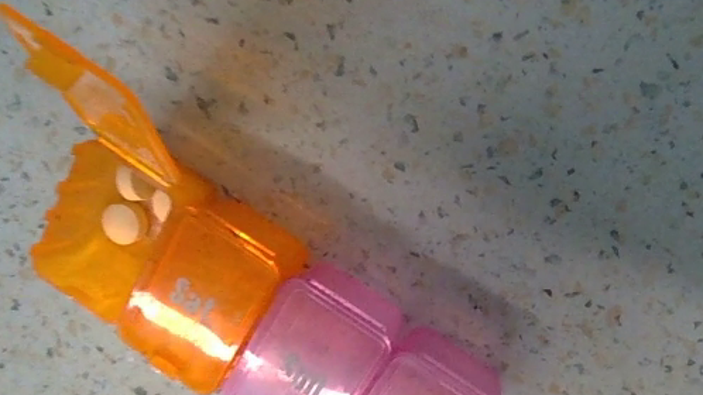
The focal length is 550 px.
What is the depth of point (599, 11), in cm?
12.0
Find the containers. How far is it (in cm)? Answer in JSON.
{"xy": [294, 368], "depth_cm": 12.3}
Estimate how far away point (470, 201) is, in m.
0.132
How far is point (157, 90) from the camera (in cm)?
14.2
